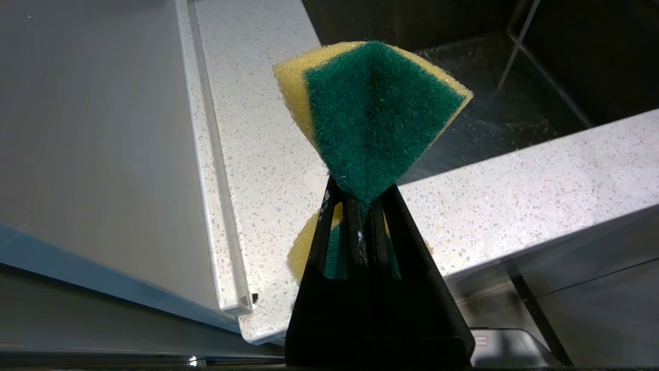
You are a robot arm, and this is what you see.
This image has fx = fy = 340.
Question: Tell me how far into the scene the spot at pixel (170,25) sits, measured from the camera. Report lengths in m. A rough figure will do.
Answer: around 0.39 meters

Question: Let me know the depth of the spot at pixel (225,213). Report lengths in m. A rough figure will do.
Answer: around 0.31 meters

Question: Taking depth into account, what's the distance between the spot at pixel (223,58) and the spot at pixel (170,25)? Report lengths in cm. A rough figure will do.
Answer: around 8 centimeters

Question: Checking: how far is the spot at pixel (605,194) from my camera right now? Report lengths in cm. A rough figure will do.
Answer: around 34 centimeters

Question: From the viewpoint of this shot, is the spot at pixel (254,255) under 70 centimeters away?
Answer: yes

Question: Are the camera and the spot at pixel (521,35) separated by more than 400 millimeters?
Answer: yes

